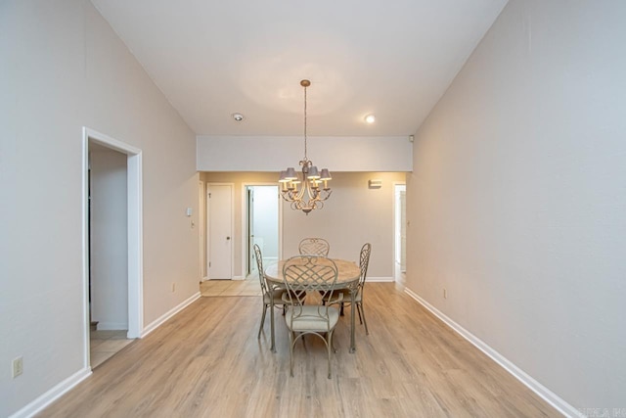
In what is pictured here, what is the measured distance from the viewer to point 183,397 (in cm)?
212

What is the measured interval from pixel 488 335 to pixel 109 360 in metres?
3.67

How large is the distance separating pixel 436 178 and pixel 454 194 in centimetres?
53

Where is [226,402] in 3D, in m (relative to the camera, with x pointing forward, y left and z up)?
(2.06, 0.64, -1.42)

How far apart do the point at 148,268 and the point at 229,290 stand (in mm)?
2058

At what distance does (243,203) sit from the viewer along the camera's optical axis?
19.6ft

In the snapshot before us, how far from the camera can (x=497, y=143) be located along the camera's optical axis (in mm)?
2686

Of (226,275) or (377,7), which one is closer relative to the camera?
(377,7)

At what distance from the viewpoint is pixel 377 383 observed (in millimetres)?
2293

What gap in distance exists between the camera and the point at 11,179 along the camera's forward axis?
5.98 feet

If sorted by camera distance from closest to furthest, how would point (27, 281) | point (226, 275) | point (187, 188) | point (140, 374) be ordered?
point (27, 281) < point (140, 374) < point (187, 188) < point (226, 275)

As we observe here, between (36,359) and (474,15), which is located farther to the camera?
(474,15)

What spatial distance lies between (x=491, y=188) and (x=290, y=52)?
2.51 meters

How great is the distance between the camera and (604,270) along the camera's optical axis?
1717mm

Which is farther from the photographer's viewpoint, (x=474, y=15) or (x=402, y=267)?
(x=402, y=267)

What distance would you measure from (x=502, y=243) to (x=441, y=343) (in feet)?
4.10

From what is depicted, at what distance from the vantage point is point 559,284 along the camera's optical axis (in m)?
2.01

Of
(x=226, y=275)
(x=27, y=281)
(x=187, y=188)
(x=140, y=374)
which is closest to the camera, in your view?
(x=27, y=281)

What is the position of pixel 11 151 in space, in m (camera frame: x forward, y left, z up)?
(1.83, 1.97, 0.38)

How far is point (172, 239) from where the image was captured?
392 cm

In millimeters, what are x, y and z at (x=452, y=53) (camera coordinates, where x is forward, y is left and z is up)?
(3098, -1539, 1717)

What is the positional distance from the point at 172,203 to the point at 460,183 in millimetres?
3773

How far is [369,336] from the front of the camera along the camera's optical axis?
126 inches
